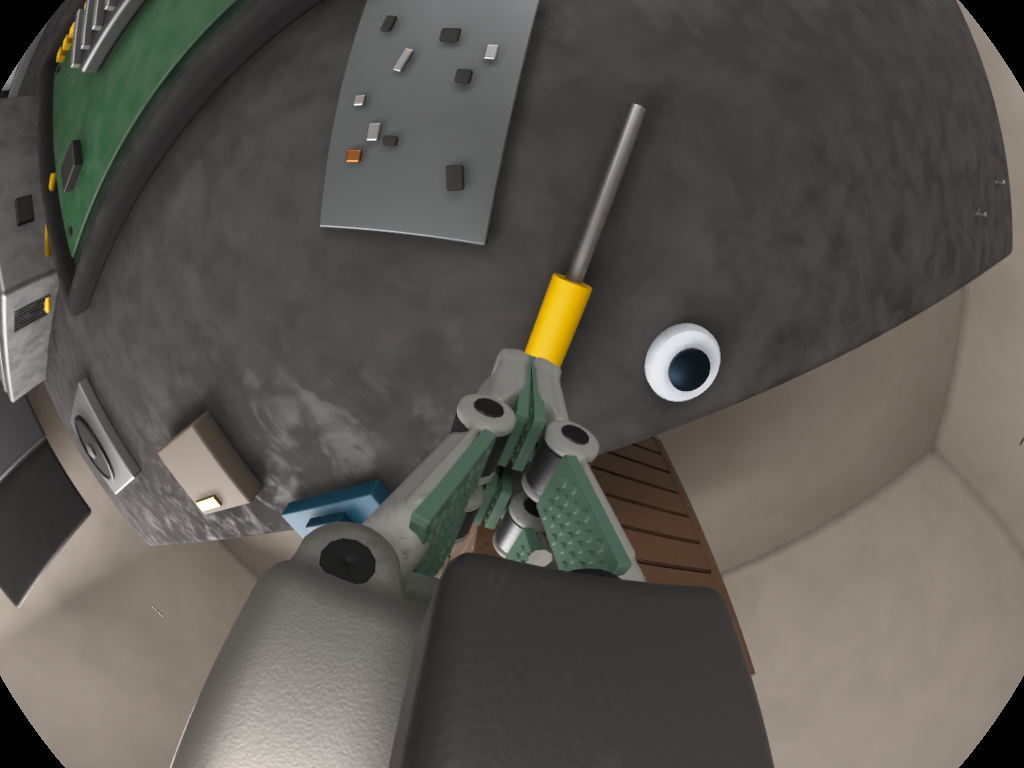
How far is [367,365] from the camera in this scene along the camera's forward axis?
280 millimetres

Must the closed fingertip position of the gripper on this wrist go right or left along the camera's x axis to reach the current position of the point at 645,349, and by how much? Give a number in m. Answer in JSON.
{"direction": "right", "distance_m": 0.105}

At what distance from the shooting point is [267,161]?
7.88 inches

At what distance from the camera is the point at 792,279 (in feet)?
0.735

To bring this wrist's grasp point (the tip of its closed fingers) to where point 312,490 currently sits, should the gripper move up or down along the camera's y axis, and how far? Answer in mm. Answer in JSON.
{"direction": "down", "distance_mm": 107}

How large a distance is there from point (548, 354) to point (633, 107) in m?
0.178

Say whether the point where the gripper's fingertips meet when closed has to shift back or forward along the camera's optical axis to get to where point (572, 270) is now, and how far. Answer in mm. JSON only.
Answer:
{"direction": "forward", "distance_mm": 86}

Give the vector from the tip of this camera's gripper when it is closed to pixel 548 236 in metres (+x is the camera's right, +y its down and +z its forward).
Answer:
(0.026, -0.118, 0.093)

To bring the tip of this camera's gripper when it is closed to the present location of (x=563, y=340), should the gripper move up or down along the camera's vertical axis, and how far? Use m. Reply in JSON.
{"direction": "up", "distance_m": 0.046}

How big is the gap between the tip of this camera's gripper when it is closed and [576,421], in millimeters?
169

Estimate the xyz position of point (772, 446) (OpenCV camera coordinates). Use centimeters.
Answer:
(105.9, 25.4, 116.0)

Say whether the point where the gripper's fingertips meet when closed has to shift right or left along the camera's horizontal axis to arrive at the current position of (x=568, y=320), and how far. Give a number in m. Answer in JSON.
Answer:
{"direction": "right", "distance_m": 0.038}

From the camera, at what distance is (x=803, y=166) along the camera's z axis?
179 millimetres

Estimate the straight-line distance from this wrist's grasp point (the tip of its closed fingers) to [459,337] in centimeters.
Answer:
14.5

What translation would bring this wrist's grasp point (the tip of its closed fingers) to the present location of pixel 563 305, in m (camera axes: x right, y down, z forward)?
(0.034, -0.067, 0.088)

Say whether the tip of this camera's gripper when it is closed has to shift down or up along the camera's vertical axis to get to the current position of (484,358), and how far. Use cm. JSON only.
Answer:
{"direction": "up", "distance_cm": 3.6}

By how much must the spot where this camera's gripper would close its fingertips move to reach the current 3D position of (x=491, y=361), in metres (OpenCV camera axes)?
(-0.015, -0.034, 0.138)

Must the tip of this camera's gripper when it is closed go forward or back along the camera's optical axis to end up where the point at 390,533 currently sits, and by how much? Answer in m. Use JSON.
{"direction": "back", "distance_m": 0.079}
